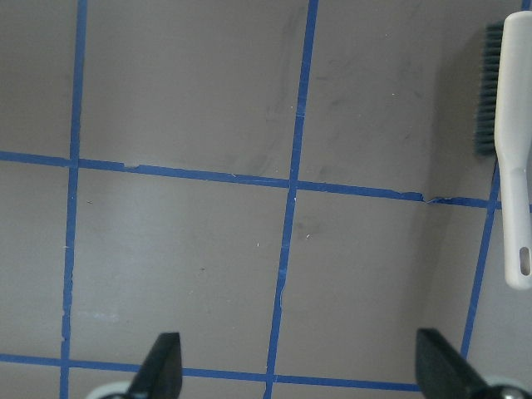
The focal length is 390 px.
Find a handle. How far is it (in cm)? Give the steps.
Position in the image: (514, 187)
Edges: (514, 168), (520, 288)
Span in the image = √((520 − 514)² + (288 − 168)²) = 120 px
Real span ≈ 11.9 cm
Depth = focal length × real span / span in the image = 390 × 11.9 / 120 = 38.7 cm
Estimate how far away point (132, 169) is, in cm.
42.8
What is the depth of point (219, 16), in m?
0.410
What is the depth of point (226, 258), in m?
0.448
